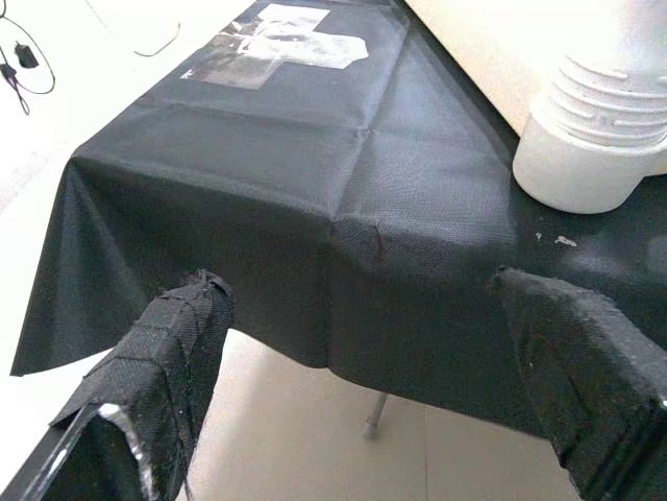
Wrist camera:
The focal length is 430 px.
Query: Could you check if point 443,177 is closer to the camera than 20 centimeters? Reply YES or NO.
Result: NO
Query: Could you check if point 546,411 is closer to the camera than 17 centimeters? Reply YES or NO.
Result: YES
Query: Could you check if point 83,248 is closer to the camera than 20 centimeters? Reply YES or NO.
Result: NO
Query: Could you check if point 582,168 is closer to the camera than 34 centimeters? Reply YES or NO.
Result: YES
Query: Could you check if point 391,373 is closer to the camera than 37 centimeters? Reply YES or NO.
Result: YES
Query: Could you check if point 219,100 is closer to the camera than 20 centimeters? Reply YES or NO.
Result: NO
